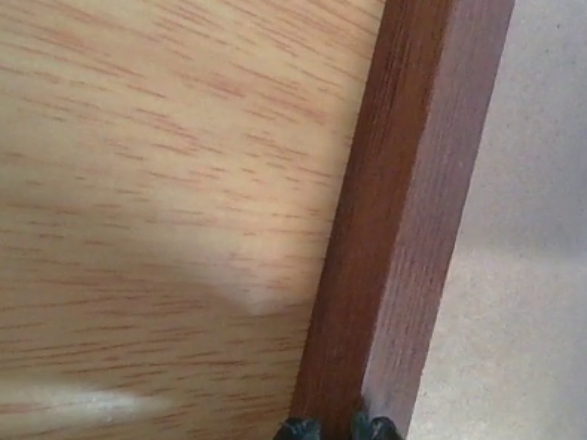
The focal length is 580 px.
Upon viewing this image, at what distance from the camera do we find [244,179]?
3.54 inches

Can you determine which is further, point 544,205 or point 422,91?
point 544,205

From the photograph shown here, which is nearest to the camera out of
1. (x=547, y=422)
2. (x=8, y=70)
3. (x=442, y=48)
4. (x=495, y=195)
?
(x=8, y=70)

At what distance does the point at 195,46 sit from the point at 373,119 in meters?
0.03

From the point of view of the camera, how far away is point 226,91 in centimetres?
8.6

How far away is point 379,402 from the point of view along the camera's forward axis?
101mm

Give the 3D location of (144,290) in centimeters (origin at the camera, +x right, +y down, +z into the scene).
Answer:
(-2.1, 1.0, 8.3)

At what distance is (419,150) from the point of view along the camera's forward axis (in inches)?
3.77

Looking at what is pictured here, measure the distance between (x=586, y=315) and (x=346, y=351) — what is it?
0.10m

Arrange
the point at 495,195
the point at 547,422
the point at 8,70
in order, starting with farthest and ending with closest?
the point at 547,422 → the point at 495,195 → the point at 8,70

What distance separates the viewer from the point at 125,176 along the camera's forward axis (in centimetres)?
7.9

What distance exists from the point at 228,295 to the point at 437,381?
56 millimetres

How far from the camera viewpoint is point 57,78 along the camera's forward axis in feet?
0.24

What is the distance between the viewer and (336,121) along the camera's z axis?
0.324ft

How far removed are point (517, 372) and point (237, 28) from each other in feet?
0.36

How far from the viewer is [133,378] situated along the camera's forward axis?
8.4cm

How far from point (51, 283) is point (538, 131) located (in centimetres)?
10.6

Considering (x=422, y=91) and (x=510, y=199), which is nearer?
(x=422, y=91)

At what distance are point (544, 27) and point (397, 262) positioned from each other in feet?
0.22

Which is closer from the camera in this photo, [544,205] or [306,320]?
[306,320]

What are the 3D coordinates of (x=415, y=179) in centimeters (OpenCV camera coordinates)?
(2.0, -0.7, 9.6)

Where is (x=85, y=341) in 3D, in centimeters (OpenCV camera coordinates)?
(-2.8, 1.6, 7.9)

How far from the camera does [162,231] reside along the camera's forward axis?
83mm
